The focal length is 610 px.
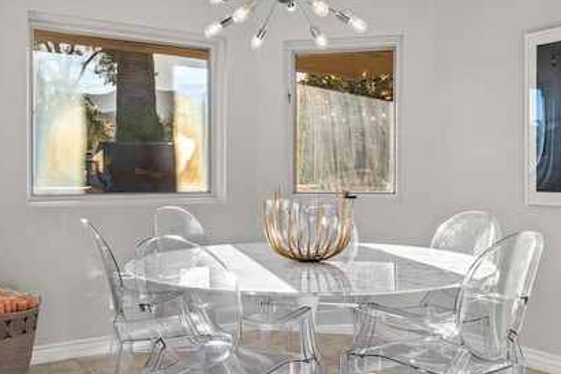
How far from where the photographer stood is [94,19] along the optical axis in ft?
12.1

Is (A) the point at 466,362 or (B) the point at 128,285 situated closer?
(A) the point at 466,362

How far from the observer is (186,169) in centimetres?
418

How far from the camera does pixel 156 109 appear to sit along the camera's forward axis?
4056mm

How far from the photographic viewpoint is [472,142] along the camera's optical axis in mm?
3893

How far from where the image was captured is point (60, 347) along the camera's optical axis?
3572 mm

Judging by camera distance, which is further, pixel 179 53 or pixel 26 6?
pixel 179 53

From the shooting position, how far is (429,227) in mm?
4141

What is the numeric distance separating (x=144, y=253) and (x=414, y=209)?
2.55 meters

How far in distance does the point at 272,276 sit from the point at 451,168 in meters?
2.26

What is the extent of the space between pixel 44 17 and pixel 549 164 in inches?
119

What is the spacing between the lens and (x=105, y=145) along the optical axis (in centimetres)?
386

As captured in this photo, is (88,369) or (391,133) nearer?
(88,369)

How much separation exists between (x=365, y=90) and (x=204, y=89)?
1.13 metres

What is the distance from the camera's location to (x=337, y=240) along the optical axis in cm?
236

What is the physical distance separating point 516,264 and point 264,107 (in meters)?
2.55

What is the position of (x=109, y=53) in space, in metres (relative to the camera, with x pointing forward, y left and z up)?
(3.86, 1.09, 0.85)

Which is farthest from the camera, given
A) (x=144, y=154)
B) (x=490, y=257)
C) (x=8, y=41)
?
(x=144, y=154)

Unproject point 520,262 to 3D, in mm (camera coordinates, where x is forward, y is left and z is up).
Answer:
(2080, -792, -250)

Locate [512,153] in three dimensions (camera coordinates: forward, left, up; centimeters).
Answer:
(368, -136, 20)

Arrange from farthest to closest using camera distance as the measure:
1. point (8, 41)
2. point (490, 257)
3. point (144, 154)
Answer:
point (144, 154) > point (8, 41) > point (490, 257)

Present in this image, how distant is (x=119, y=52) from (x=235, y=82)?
2.68 ft

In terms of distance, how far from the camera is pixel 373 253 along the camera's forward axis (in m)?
2.75
